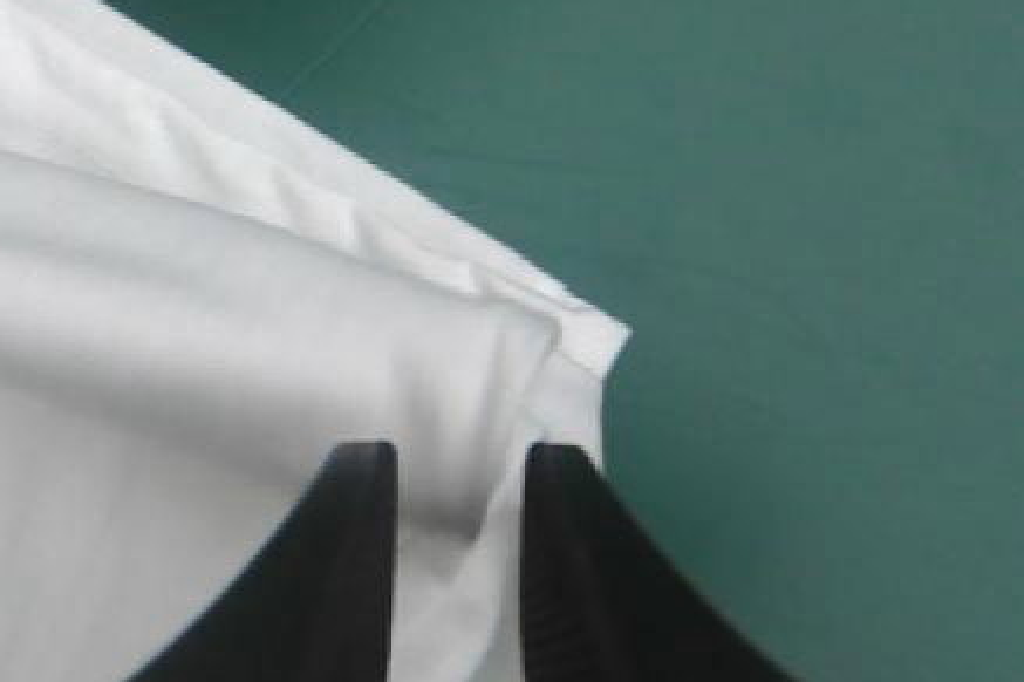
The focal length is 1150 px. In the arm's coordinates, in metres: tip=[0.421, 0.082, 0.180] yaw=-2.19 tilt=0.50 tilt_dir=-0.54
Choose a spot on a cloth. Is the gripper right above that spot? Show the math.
Cloth: at (52, 305)
Where the gripper would land: (473, 463)
Gap right in the image ~ -0.076 m
Gap up in the image ~ 0.028 m
Image right, in the arm's axes = (cos(yaw), sin(yaw)) = (cos(-2.19), sin(-2.19)) = (-0.580, -0.814)
Image up, in the arm's axes = (-sin(yaw), cos(yaw)) = (0.814, -0.580)
Move = gap right * image right + gap up * image up = -0.076 * (-0.580, -0.814) + 0.028 * (0.814, -0.580) = (0.067, 0.046) m
Goal = tip + move = (0.421, 0.082) + (0.067, 0.046) = (0.488, 0.128) m
Length of the move = sqrt(0.067**2 + 0.046**2) = 0.081 m
Lined up (within 0.02 m)? 0.081 >= 0.02, so no
